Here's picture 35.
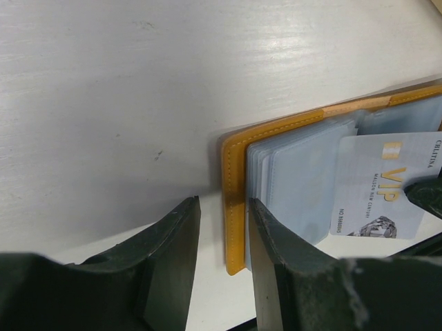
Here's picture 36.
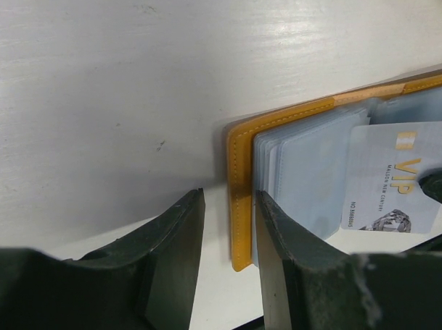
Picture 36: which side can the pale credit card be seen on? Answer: right
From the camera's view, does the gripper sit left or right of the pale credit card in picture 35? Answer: left
